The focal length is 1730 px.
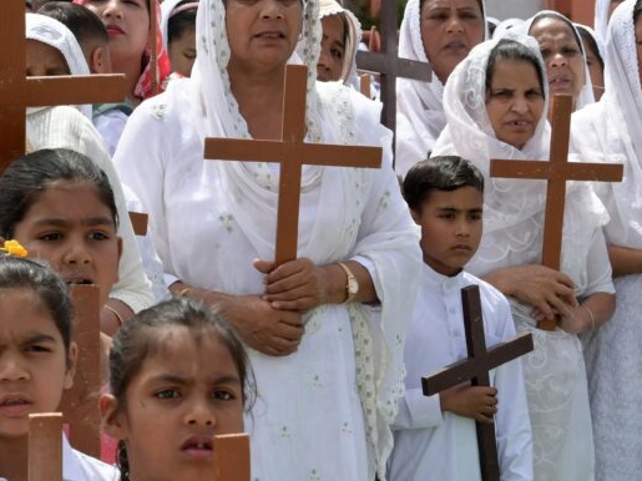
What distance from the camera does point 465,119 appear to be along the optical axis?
5.49m

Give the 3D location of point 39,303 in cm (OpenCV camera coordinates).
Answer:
(-49, 11, 306)

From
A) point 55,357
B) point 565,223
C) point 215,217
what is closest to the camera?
point 55,357

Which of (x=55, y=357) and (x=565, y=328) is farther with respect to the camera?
(x=565, y=328)

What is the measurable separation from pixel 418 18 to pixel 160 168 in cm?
201

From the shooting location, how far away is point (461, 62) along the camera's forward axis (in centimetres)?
554

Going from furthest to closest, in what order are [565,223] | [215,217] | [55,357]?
[565,223]
[215,217]
[55,357]

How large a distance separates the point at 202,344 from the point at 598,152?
3.08 m

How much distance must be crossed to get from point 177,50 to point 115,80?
3.21 meters

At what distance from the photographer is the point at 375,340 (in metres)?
4.70

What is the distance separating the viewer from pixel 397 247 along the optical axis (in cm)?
463

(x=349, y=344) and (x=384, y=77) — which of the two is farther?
(x=384, y=77)

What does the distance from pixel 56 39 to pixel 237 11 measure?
67cm

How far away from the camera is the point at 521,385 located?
204 inches

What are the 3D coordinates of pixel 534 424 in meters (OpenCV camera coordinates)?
(0.66, 0.57, 5.31)

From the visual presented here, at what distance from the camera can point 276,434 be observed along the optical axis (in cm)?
453

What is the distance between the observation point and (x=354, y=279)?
179 inches

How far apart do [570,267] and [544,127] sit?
0.47 m

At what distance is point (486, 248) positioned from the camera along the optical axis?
5477mm

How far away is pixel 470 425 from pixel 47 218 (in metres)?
1.99

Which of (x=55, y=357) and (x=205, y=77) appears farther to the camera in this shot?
(x=205, y=77)

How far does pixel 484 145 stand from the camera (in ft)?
17.8

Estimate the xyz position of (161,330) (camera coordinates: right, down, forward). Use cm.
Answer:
(-26, 15, 287)
